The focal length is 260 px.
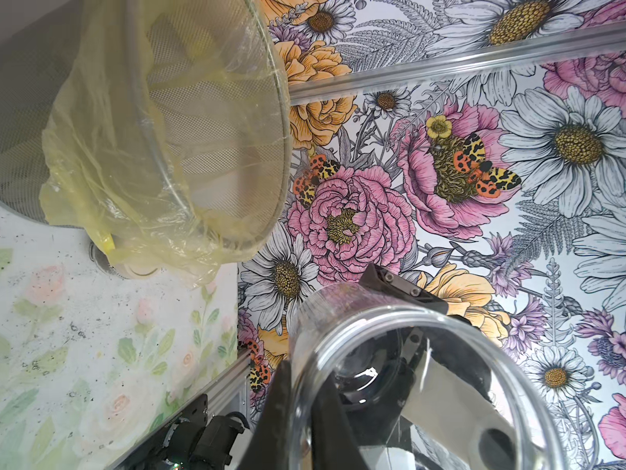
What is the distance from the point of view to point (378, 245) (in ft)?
2.402

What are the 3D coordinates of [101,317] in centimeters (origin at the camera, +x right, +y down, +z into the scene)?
(-32.4, 11.8, 39.3)

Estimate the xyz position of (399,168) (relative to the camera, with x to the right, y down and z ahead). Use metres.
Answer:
(0.231, -0.170, 0.717)

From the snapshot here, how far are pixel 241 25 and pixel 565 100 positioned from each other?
0.739 metres

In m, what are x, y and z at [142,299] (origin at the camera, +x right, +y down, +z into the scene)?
(-0.305, 0.106, 0.461)

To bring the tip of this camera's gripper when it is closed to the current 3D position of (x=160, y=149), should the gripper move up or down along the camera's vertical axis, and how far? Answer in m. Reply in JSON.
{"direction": "up", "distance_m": 0.098}

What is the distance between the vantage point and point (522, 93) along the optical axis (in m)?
0.641

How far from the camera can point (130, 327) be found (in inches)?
17.38

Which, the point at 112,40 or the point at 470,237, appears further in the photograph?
the point at 470,237

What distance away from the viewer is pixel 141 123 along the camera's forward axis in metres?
0.151

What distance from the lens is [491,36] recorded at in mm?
598

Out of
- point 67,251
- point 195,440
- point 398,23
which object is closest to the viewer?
point 67,251

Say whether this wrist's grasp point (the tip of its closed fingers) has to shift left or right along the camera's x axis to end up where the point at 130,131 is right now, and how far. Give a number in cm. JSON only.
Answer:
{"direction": "left", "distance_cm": 10.5}

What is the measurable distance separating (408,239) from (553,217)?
12.46 inches

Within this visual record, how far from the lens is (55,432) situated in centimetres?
33.9

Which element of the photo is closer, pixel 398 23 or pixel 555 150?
pixel 398 23

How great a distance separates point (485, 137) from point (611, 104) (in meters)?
0.245

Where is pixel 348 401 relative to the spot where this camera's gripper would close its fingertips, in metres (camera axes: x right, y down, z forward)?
(0.026, 0.054, 0.080)

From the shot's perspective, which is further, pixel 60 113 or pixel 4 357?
pixel 4 357

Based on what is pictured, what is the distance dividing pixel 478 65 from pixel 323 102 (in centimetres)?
39.7

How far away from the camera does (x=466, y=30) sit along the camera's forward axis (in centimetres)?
58.2

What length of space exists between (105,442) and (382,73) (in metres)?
0.917

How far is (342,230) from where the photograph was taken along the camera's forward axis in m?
0.758

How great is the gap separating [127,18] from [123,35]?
1.0cm

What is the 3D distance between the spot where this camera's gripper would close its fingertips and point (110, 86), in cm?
17.5

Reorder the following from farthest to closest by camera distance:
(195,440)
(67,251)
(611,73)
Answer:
(611,73) → (195,440) → (67,251)

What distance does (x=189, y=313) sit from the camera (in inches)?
22.77
